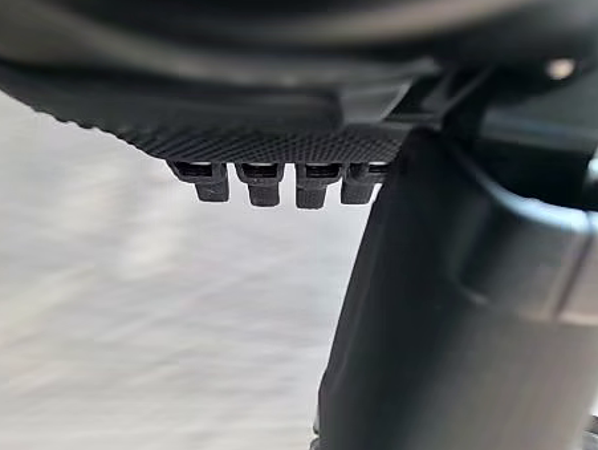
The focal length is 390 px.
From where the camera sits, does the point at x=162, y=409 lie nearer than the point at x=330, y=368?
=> no
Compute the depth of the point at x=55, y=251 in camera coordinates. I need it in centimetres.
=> 59.3
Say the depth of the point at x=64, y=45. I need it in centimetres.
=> 4.8
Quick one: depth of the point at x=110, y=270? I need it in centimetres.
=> 65.4
